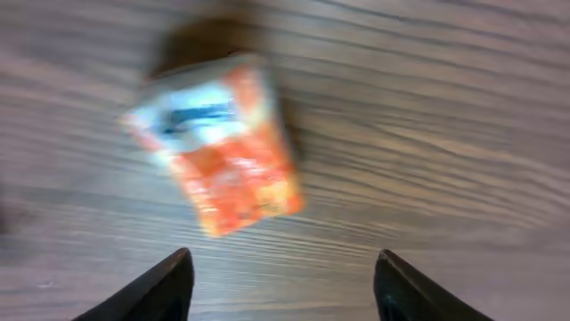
Input: Is the small orange box @ (223,147) inside 30 millimetres of the manipulator's finger tips? True or false?
Output: false
